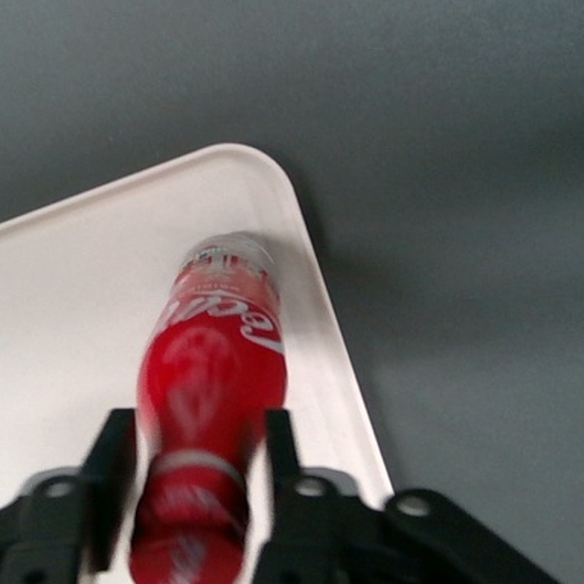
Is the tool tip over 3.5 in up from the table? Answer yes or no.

Yes

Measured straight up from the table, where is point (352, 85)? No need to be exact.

Approx. 0 in

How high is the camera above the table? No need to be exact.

Approx. 12 in

